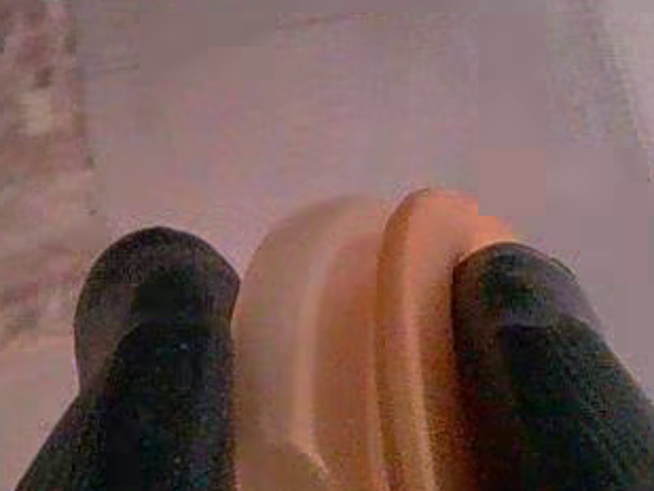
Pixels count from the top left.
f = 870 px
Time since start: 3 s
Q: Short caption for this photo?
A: Gripper holding a rounded orange-tan object
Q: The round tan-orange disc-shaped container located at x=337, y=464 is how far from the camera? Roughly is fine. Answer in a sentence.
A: The round tan-orange disc-shaped container located at x=337, y=464 sits 7 cm from the camera.
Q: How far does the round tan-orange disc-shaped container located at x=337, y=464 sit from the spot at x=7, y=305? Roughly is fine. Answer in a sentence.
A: The distance from the spot at x=7, y=305 to the round tan-orange disc-shaped container located at x=337, y=464 is 68 cm.
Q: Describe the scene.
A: Two dark, round-tipped gripper fingers come up from the bottom of the frame with a rounded, ridged orange-tan object between them. Behind them is a plain pinkish-grey surface, with a mottled brownish area at the left edge. The image is soft and grainy.
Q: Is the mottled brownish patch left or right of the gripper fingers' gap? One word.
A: Left
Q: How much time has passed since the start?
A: 3 s
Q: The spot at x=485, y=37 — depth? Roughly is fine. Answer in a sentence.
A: The camera is separated from the spot at x=485, y=37 by 75 cm.
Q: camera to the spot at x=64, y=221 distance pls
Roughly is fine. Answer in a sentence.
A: The depth of the spot at x=64, y=221 is 71 cm.
